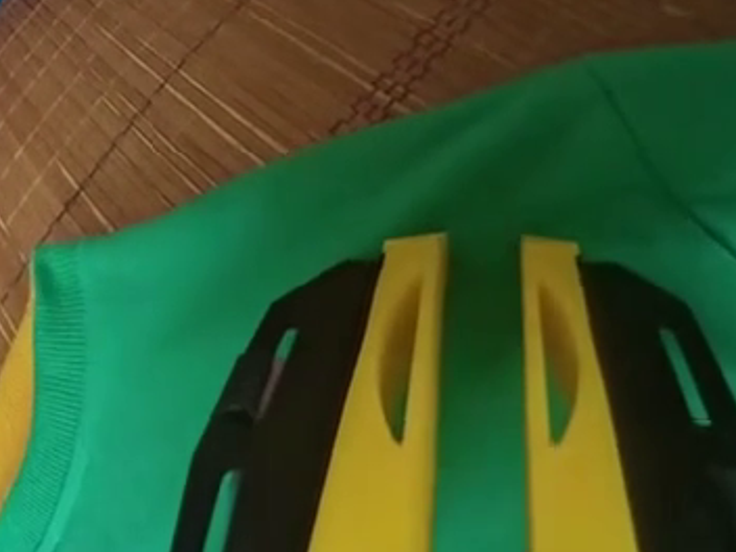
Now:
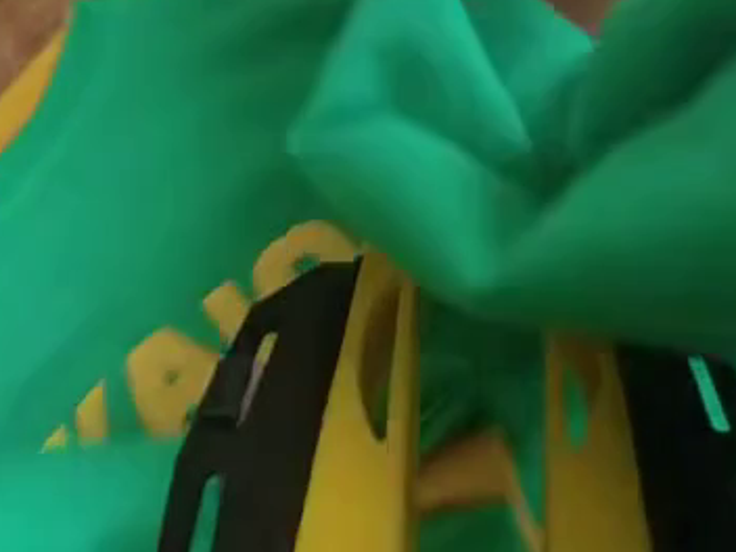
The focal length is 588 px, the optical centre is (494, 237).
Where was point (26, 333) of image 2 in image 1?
out of view
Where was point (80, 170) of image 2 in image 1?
[110, 521]
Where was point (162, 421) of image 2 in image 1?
out of view
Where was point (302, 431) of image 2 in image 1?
on the gripper
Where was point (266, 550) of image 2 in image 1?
on the gripper
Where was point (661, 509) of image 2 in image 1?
on the gripper
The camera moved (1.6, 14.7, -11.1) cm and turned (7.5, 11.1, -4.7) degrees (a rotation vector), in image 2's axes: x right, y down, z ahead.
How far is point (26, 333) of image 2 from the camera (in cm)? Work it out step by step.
Same point in image 1: out of view, so can't triangulate
Estimated depth ≈ 20.9 cm
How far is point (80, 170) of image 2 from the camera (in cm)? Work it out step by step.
Same point in image 1: (110, 521)
Lens distortion: too large to triangulate
Estimated depth ≈ 24.3 cm
